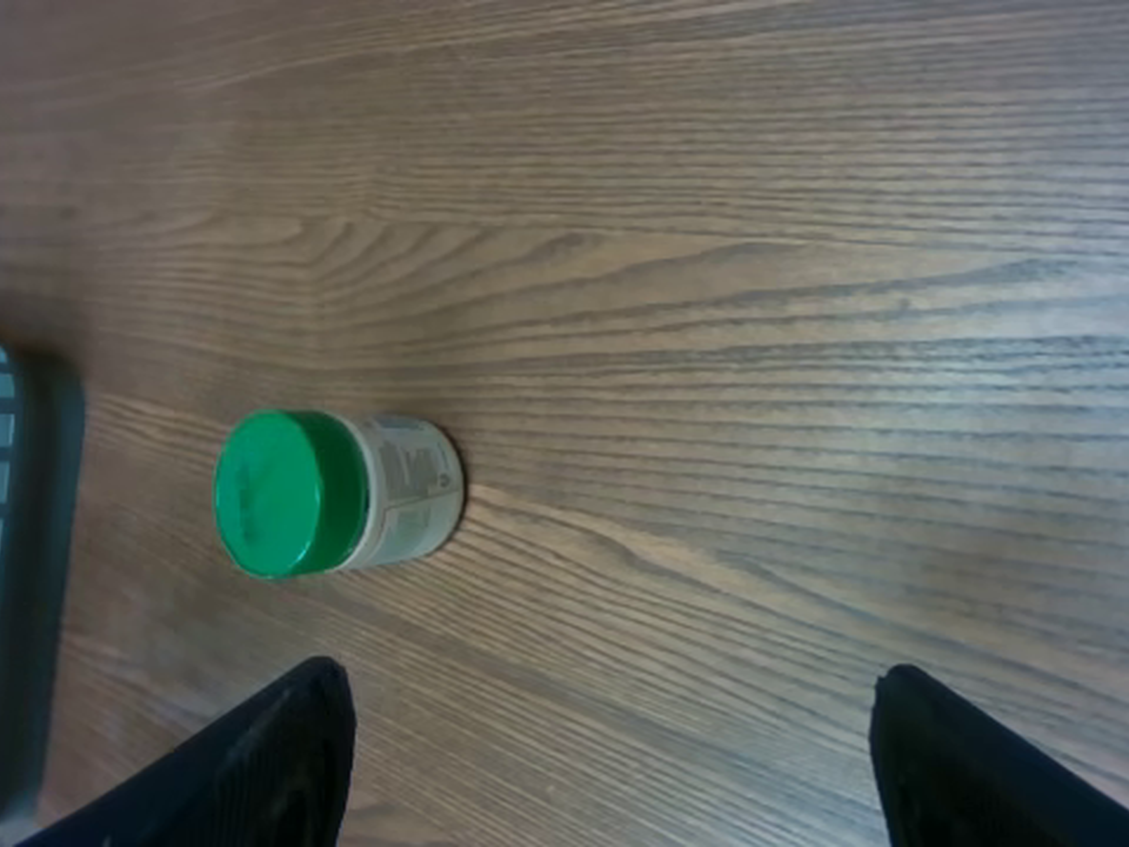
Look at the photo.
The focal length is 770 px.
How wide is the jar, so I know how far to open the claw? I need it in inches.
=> about 2.3 in
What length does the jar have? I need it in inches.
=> about 3.9 in
